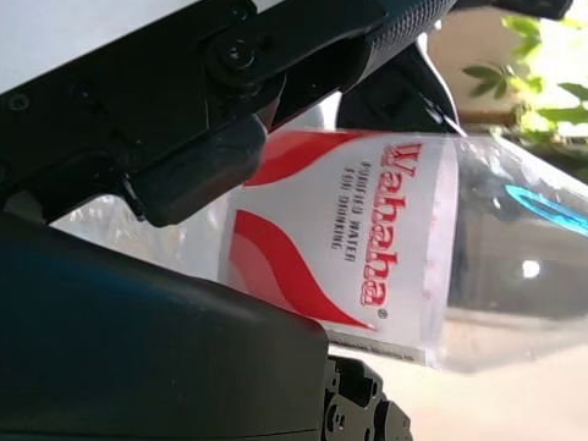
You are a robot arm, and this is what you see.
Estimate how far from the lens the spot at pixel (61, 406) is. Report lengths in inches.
around 2.1in

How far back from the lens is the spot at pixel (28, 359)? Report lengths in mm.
around 52mm

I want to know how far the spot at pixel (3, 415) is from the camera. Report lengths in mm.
around 50mm

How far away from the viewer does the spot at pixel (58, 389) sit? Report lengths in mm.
around 54mm

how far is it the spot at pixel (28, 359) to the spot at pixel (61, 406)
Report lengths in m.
around 0.007m

